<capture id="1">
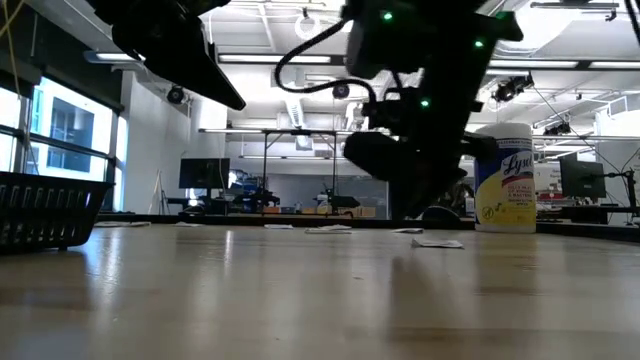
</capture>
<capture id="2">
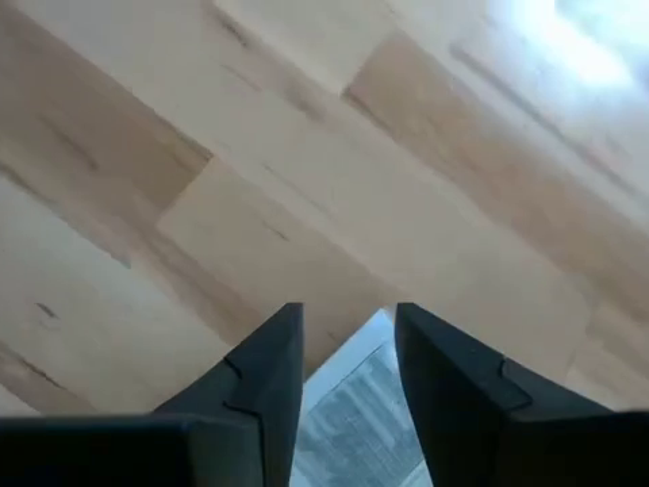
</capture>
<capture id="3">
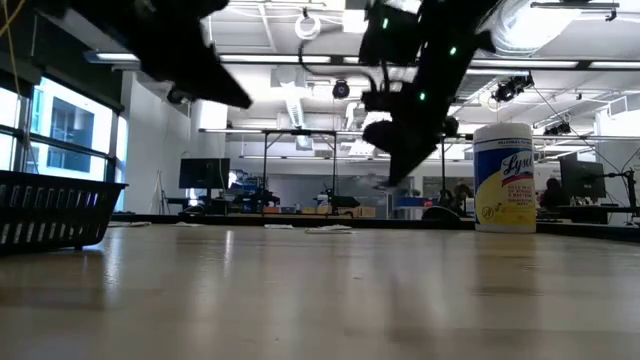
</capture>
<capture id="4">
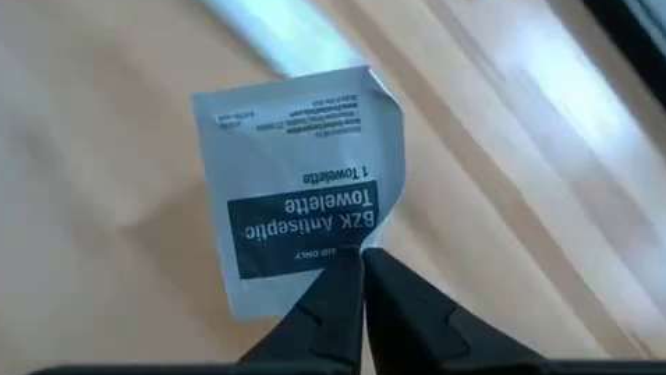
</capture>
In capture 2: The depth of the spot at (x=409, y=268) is 14.6 cm.
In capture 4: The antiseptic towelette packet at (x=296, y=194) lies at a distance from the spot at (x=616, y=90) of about 23.9 cm.
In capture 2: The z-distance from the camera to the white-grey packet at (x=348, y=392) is 13.3 cm.
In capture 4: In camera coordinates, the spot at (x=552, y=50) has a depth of 25.3 cm.
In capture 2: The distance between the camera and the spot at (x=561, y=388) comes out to 6.5 cm.
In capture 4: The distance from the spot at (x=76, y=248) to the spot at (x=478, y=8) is 22.2 cm.
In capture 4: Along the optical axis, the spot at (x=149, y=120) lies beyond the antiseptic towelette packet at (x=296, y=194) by 6.5 cm.
